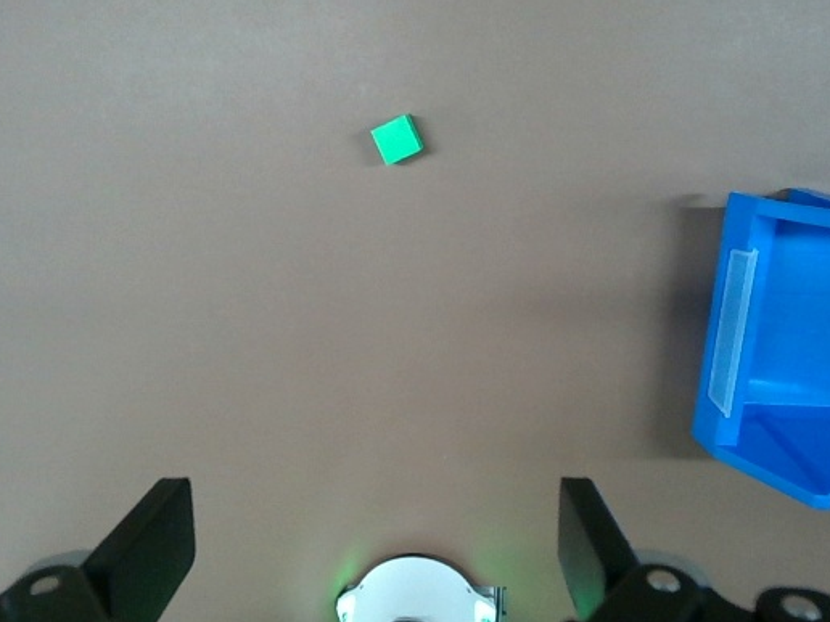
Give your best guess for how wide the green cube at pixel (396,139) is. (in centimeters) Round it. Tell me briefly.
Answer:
Approximately 4 cm.
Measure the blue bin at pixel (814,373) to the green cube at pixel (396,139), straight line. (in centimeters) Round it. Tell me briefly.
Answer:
The distance is about 48 cm.
